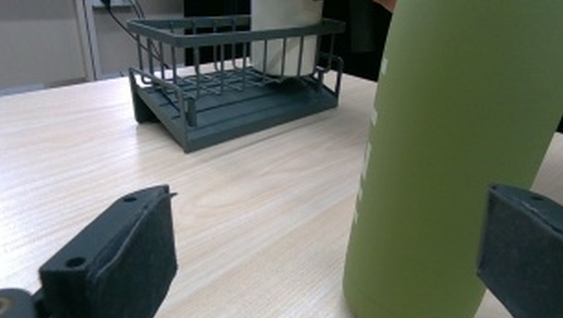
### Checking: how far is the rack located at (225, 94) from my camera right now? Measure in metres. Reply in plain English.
Measured from the camera, the rack located at (225, 94) is 0.440 metres away.

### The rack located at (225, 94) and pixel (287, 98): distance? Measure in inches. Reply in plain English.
Taking depth into account, the rack located at (225, 94) and pixel (287, 98) are 3.0 inches apart.

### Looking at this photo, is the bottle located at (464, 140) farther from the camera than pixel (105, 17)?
nope

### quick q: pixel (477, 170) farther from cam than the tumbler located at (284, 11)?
nope

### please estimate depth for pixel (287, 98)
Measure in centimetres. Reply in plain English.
Pixel (287, 98) is at a depth of 47.3 centimetres.

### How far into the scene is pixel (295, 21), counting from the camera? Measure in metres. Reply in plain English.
The distance from the camera to pixel (295, 21) is 0.425 metres.

